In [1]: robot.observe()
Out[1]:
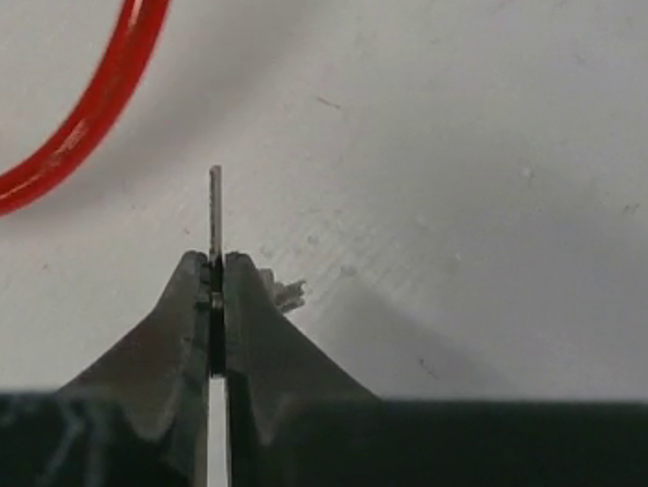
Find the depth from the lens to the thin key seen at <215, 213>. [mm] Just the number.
241
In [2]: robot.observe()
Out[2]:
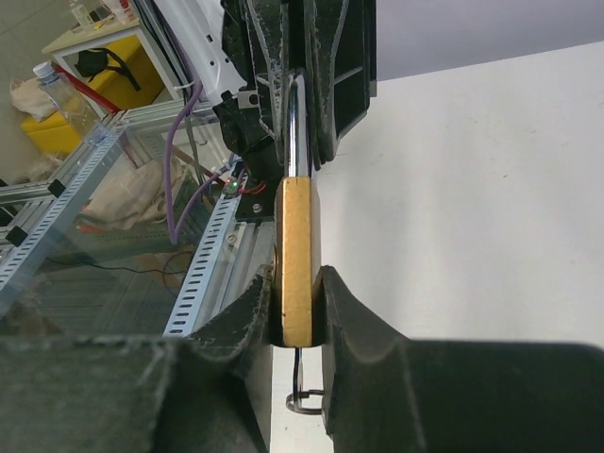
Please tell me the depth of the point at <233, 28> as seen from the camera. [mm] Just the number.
308
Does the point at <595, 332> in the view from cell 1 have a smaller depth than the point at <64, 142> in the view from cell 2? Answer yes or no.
Yes
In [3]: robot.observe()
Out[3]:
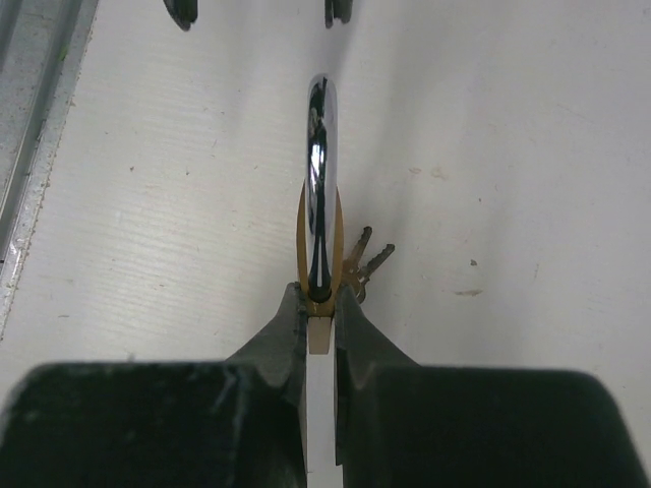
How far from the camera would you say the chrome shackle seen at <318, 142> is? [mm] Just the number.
105
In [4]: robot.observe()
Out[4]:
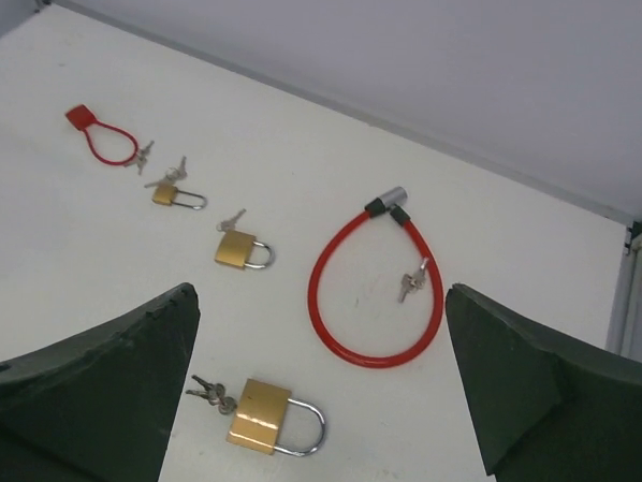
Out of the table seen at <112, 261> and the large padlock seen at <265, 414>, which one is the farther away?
table
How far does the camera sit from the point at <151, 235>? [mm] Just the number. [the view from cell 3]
208
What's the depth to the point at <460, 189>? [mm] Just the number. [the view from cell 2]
450
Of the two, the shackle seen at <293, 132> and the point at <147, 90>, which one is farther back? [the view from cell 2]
point at <147, 90>
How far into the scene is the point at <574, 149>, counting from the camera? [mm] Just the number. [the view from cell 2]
443
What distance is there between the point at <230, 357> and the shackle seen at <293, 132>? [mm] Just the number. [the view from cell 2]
97
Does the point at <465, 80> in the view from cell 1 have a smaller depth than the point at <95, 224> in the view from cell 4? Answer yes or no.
Yes
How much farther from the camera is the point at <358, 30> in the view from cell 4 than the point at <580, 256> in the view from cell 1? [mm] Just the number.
349
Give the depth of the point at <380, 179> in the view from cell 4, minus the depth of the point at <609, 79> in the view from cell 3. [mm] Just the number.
388
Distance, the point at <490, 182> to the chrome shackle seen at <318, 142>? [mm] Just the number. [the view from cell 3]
150
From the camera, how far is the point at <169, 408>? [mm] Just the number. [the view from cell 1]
71
